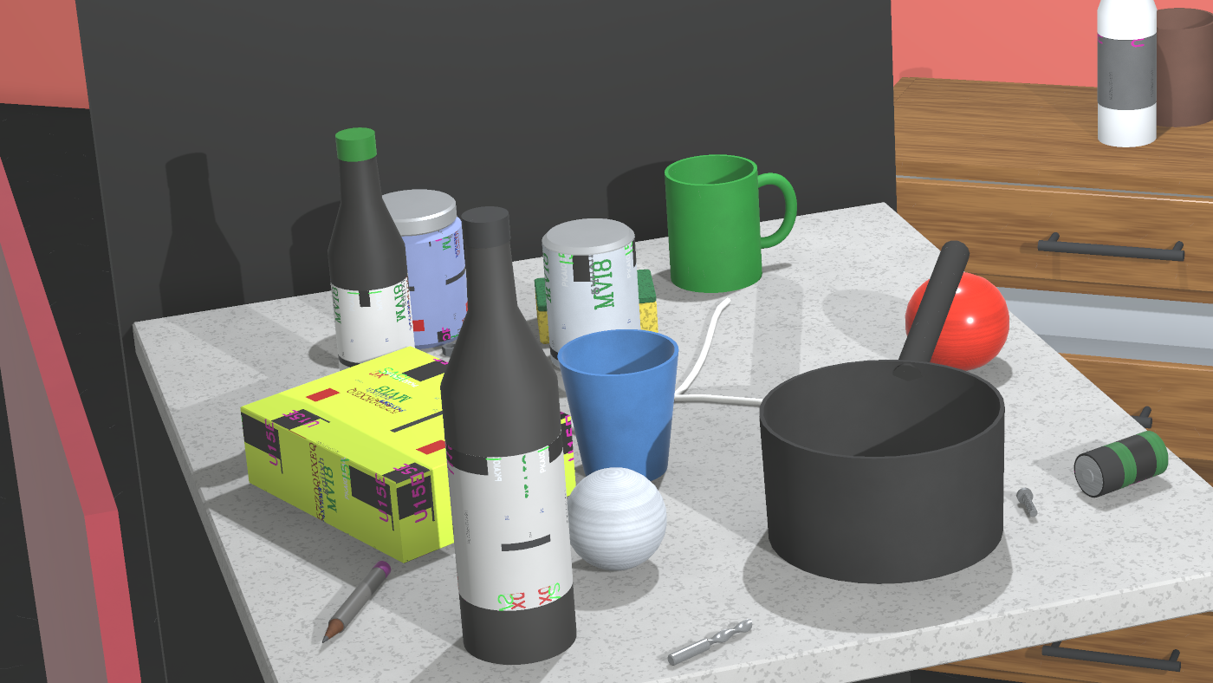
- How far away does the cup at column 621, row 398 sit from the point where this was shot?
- It's about 2.23 m away.
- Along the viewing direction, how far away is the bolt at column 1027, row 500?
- It's 2.18 m away.
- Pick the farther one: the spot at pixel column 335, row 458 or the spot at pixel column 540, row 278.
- That's the spot at pixel column 540, row 278.
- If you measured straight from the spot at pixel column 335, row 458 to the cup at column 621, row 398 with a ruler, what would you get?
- approx 0.21 m
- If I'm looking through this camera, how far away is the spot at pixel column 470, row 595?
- It's about 2.02 m away.
